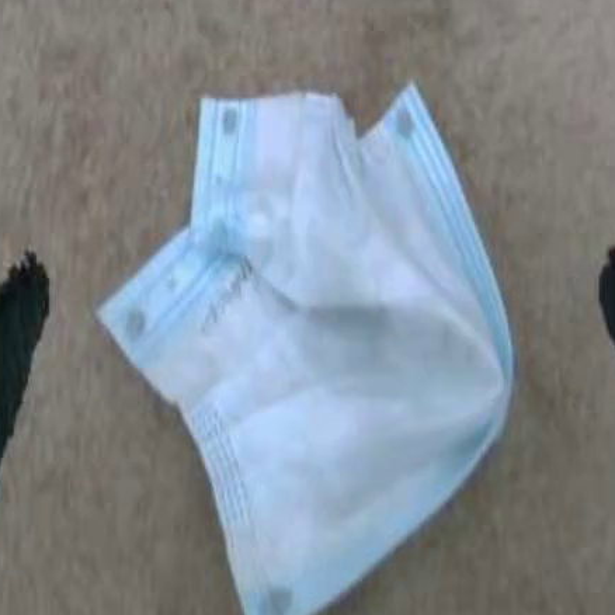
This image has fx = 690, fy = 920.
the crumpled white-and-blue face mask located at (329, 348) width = 9.3 cm
